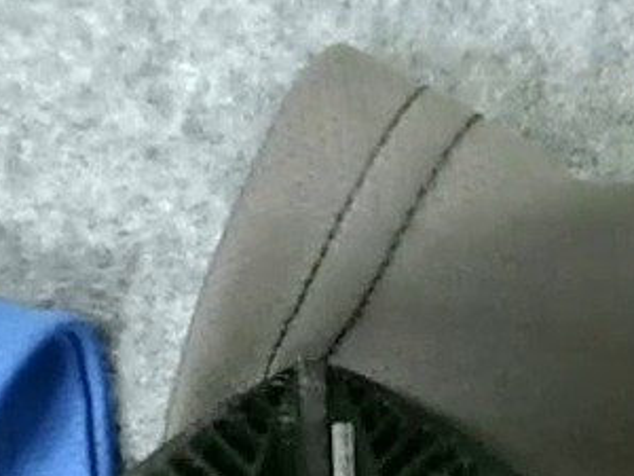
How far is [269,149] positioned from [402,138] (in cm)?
1.6

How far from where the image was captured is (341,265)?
11.4 cm

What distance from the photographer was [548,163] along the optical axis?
0.110 meters

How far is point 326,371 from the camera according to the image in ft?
0.393

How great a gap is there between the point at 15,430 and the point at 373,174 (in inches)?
2.19

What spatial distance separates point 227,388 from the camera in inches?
4.74

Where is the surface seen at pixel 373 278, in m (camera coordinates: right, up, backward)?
(0.007, -0.005, -0.115)

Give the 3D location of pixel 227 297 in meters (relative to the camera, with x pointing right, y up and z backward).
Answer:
(-0.011, -0.007, -0.116)

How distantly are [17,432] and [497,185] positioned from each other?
6.7 cm

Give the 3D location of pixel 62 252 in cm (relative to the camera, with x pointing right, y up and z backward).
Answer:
(-3.3, -0.2, -12.6)

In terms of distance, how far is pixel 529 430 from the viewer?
0.122 meters

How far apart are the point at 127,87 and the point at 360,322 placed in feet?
0.133

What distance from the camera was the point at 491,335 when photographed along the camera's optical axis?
0.118 m

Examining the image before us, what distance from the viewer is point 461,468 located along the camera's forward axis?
0.103 metres

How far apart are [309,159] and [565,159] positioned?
0.034m

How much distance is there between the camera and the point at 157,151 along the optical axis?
12.2 centimetres

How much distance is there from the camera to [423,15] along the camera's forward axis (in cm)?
11.7

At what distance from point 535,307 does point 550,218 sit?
12 millimetres
